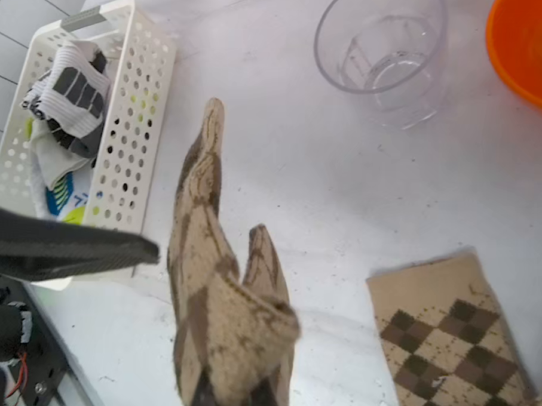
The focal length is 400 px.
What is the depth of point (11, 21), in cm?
66.0
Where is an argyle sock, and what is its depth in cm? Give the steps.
Pixel: (460, 380)
Endpoints: (389, 366), (506, 332)
Size in the image = sqrt((506 - 389)**2 + (366 - 332)**2) = 122 px
Physical size ~ 7.6 cm
Distance from the camera = focal length * physical size / size in the image = 400 * 7.6 / 122 = 24.9 cm
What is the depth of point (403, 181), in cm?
31.2
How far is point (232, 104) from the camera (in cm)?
42.8
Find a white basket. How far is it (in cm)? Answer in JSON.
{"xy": [137, 46], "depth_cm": 43.8}
